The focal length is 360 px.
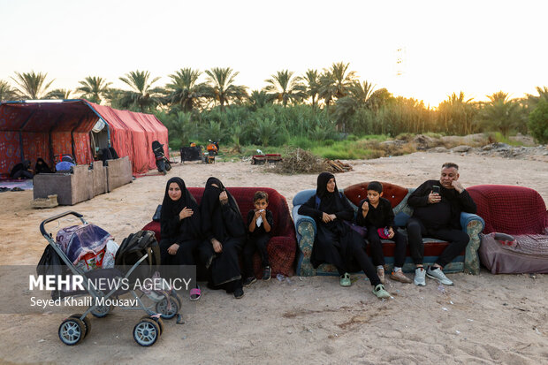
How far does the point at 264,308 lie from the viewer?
11.5 ft

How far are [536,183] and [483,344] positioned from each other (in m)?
9.88

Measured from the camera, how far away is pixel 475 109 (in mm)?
30562

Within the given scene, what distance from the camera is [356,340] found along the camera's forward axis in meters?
2.92

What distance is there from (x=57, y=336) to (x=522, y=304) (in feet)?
13.9

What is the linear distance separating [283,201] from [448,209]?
2.02 m

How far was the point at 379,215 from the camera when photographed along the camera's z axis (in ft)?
14.0

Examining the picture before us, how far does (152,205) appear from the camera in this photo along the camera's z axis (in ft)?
27.8

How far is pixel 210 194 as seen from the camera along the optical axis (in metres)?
4.13

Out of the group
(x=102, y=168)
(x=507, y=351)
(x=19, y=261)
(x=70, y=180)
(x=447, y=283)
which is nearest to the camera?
(x=507, y=351)

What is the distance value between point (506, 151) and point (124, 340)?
22304 mm

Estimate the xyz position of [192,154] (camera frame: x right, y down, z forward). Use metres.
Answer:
(-4.42, -1.53, 19.69)

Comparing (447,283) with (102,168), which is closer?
(447,283)

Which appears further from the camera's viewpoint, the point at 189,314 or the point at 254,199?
the point at 254,199

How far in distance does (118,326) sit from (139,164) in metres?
13.2

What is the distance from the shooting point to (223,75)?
116 ft

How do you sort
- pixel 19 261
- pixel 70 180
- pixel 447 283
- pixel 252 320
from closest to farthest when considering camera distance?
pixel 252 320
pixel 447 283
pixel 19 261
pixel 70 180

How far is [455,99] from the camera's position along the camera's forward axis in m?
31.7

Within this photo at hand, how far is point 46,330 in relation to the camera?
3094 millimetres

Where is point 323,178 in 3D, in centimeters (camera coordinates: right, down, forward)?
(60, -5, 443)

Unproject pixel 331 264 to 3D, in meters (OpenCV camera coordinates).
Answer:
(0.66, 0.95, 4.20)

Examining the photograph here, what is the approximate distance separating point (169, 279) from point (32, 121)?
1323 cm

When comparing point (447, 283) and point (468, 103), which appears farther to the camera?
point (468, 103)
